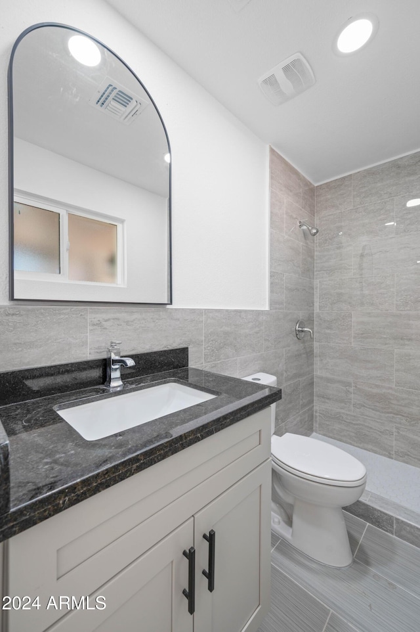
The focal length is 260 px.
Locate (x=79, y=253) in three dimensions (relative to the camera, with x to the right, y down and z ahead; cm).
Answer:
(-48, -23, 97)

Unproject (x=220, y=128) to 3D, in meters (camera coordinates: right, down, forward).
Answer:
(0.06, -1.11, 1.55)

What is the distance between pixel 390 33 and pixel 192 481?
196 cm

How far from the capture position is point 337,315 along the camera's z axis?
2373 mm

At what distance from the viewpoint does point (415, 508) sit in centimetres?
152

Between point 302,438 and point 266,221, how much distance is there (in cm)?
148

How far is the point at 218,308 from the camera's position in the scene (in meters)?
1.51

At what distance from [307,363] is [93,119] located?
2259 millimetres

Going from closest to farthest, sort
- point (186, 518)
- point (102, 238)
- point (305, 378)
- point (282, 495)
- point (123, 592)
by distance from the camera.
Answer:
1. point (123, 592)
2. point (186, 518)
3. point (102, 238)
4. point (282, 495)
5. point (305, 378)

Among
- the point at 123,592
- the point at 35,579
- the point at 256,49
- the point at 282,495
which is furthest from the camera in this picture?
the point at 282,495

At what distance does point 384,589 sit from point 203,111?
252cm

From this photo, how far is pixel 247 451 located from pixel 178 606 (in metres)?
0.40

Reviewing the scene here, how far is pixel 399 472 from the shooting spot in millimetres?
1890

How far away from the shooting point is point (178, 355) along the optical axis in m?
1.28

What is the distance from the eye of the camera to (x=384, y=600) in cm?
114

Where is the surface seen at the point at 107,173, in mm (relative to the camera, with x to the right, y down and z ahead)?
(-415, -578, 1063)

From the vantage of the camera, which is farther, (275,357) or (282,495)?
(275,357)

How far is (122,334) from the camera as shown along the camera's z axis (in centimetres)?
109

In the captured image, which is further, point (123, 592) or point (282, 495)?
point (282, 495)

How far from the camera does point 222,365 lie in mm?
1526

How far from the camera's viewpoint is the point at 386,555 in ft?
4.42

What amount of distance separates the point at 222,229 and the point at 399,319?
5.21 feet

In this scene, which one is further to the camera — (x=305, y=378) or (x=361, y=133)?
(x=305, y=378)
